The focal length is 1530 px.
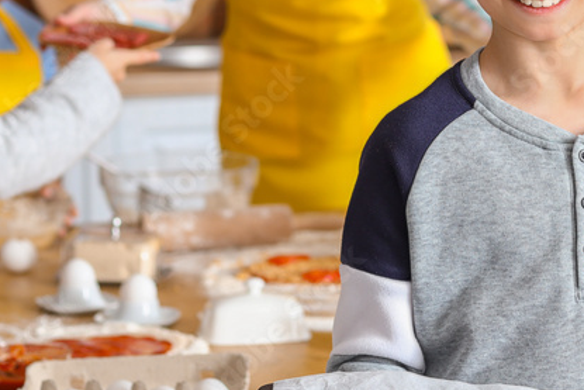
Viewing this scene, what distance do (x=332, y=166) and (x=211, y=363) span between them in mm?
965

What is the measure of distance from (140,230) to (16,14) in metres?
0.71

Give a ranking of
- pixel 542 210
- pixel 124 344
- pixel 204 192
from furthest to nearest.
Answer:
pixel 204 192, pixel 124 344, pixel 542 210

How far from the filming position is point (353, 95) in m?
2.46

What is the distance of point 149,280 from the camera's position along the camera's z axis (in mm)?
1899

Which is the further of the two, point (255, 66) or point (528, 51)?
point (255, 66)

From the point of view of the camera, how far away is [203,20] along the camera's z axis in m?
3.51

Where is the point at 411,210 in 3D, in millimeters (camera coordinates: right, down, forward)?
(90, 12, 1157)

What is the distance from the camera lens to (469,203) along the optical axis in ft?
3.79

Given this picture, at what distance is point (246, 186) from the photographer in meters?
2.23

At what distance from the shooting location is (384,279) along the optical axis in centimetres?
116

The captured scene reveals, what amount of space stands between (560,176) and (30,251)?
45.4 inches

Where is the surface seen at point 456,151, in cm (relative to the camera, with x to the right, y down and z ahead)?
(13, -3, 116)

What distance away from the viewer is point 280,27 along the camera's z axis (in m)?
2.46

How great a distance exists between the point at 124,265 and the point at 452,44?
45.9 inches

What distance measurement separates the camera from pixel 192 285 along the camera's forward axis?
6.76 ft

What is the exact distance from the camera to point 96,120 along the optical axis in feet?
6.39

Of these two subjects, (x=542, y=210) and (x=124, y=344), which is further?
(x=124, y=344)

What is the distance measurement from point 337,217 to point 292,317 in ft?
1.87

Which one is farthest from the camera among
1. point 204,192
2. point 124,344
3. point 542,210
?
point 204,192

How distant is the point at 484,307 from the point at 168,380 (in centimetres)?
49

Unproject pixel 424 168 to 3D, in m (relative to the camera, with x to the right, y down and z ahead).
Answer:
(0.10, -0.02, 1.16)

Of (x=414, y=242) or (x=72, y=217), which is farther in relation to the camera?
(x=72, y=217)
